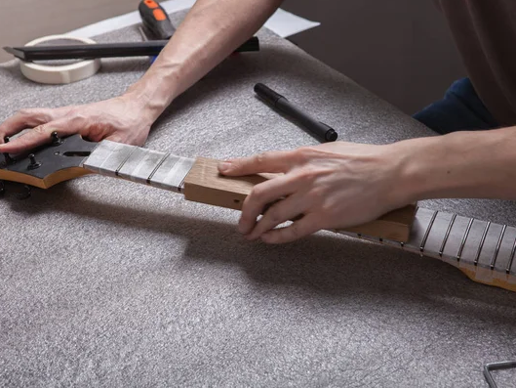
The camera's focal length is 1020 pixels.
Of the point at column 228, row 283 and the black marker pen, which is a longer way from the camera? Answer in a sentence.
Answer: Of the point at column 228, row 283 and the black marker pen, the more distant from the viewpoint is the black marker pen.
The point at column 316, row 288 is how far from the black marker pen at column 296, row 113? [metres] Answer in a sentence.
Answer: The direct distance between the black marker pen at column 296, row 113 and the point at column 316, row 288 works out to 0.29 meters.
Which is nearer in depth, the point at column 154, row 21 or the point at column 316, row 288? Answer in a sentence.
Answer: When the point at column 154, row 21 and the point at column 316, row 288 are compared by distance to the camera, the closer is the point at column 316, row 288.
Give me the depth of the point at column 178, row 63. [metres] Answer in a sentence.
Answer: From where the picture was taken, the point at column 178, row 63 is about 1.31 meters away.
